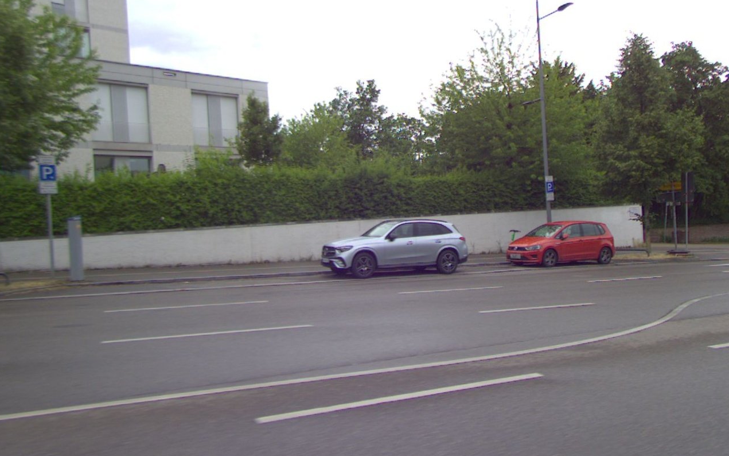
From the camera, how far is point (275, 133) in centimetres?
2383

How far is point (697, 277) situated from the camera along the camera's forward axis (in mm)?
15261

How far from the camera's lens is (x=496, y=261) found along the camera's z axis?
66.8 feet

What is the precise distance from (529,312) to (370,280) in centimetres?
575

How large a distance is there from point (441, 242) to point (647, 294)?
6.66m

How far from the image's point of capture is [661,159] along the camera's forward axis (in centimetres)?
2263

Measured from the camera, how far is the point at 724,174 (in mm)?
39355

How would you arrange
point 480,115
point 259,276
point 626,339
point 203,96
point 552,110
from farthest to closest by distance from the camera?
point 203,96
point 552,110
point 480,115
point 259,276
point 626,339

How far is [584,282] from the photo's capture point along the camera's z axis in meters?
14.2

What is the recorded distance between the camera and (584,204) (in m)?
29.5

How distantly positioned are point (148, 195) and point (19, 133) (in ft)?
18.9

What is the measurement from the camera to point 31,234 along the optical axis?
18455mm

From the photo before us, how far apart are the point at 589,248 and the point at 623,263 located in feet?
4.58

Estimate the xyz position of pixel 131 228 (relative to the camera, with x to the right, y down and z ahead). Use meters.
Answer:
(-8.09, 0.01, 19.78)

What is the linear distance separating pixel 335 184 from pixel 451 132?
841cm

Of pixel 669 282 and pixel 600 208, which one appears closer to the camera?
pixel 669 282

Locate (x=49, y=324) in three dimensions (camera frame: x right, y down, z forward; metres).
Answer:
(-4.53, 1.33, 8.26)

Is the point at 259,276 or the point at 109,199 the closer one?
the point at 259,276

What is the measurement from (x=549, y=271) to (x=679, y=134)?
9785 millimetres

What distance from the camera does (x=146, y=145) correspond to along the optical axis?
2993 centimetres

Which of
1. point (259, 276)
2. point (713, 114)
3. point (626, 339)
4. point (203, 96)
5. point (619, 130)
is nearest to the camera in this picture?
point (626, 339)

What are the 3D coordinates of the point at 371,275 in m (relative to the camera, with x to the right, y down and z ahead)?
(0.20, 1.29, 15.90)

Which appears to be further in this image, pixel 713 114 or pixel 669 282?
pixel 713 114
